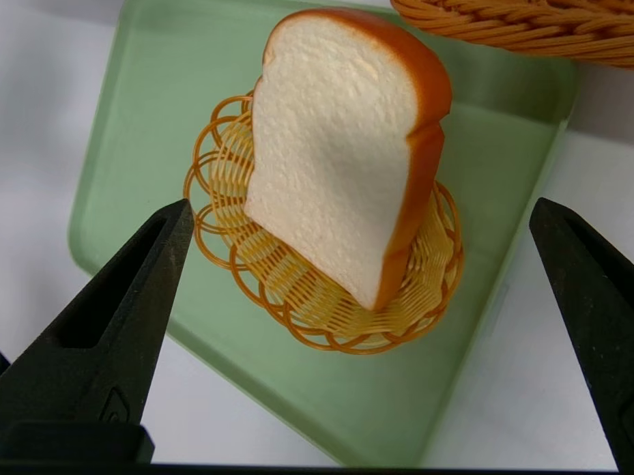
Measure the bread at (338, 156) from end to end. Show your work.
Actual span ≈ 13.1 cm
Edge pixels: (313, 264), (373, 15)
Apparent span = √((373 - 313)² + (264 - 15)²) = 256 px
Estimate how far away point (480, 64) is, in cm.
24.5
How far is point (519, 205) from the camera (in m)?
0.233
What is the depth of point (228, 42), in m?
0.344
